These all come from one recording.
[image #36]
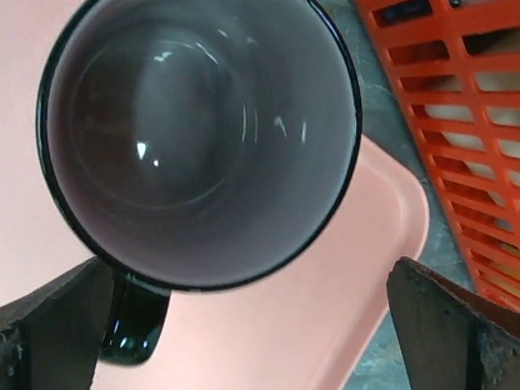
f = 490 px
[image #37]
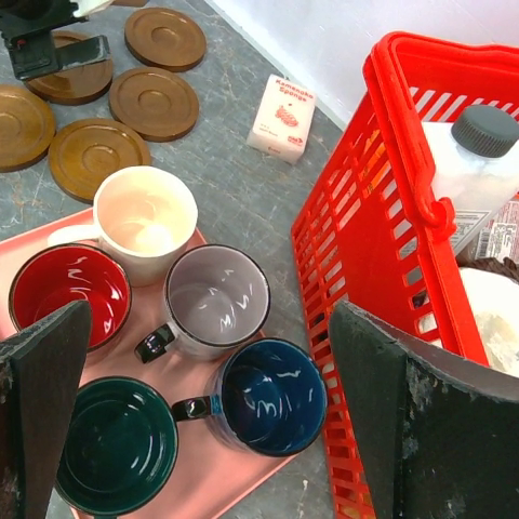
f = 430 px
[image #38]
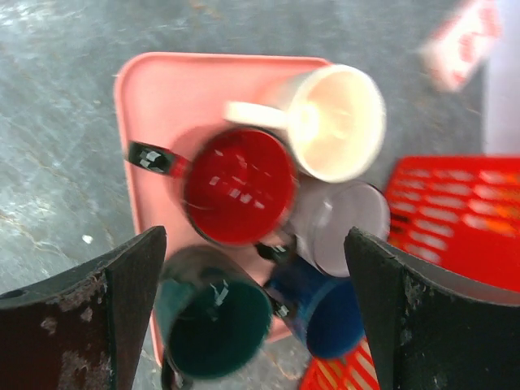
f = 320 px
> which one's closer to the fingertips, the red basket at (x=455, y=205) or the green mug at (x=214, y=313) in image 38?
the green mug
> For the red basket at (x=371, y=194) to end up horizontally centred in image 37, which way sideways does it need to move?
left
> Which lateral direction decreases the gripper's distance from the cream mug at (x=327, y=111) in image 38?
right
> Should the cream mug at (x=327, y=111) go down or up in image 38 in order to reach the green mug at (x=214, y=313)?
down
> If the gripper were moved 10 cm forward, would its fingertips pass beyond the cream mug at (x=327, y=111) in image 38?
no
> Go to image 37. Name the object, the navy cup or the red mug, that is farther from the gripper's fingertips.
the navy cup
